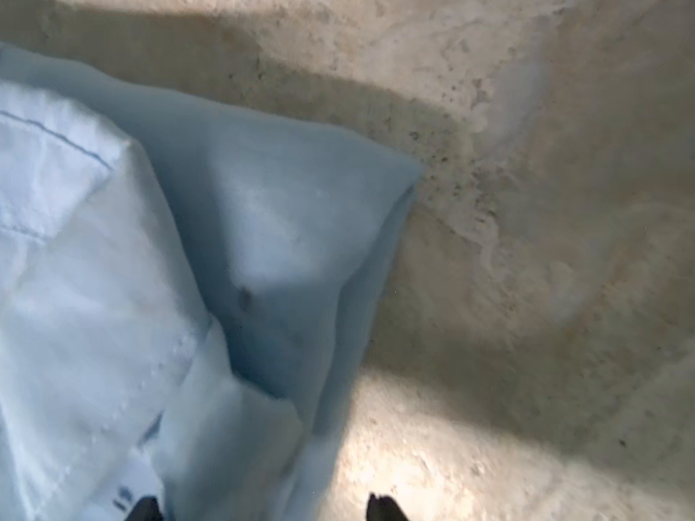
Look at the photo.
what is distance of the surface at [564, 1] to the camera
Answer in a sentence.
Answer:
The distance between the camera and the surface at [564, 1] comes out to 0.104m.
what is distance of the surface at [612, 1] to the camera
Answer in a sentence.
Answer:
The distance between the camera and the surface at [612, 1] comes out to 0.103m.
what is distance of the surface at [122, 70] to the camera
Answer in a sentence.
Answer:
The distance between the camera and the surface at [122, 70] comes out to 0.126m.
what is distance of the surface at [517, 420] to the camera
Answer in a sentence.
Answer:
The distance between the camera and the surface at [517, 420] comes out to 0.119m.
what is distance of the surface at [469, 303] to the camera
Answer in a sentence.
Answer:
The distance between the camera and the surface at [469, 303] comes out to 0.117m.
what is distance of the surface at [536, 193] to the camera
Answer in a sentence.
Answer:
The distance between the camera and the surface at [536, 193] comes out to 0.111m.
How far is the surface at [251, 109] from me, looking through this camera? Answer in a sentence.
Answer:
The image puts the surface at [251, 109] at a depth of 0.120m.
